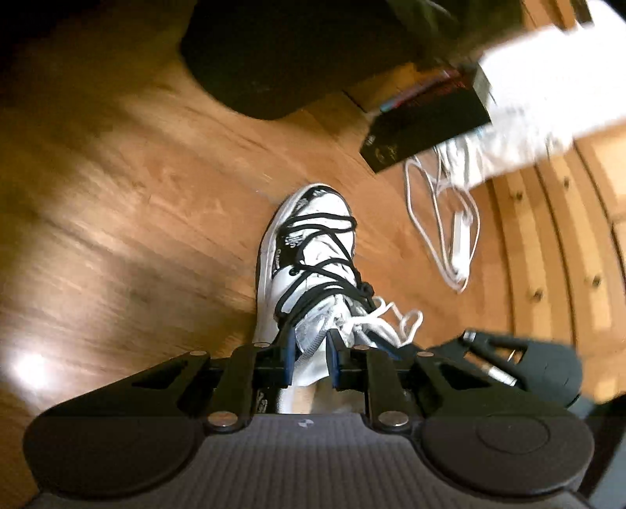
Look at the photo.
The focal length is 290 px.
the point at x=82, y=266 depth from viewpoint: 162 mm
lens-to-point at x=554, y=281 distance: 656 mm
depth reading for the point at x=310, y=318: 189 mm
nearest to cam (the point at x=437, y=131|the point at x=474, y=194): The point at x=437, y=131
